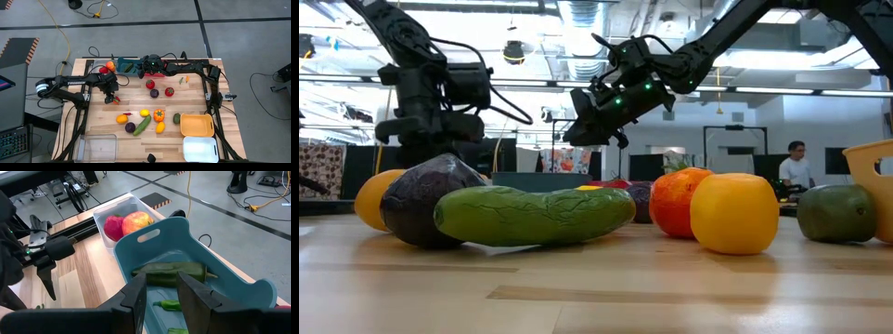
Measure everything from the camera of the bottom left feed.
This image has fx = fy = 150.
Question: gripper pushed 6 cm where it points... still short of the teal bin at <228, 284>?
Answer: yes

Question: Looking at the image, how far left or right of the fingertips is the red-yellow apple at <136, 220>? Give it in cm. Positive means right.
Answer: -3.5

Question: Is the long green pepper at <169, 273> leftward or rightward of the gripper?
Answer: right

Question: For the tool to point directly at the red-yellow apple at <136, 220>, does it move up or down in the camera picture?
Answer: up

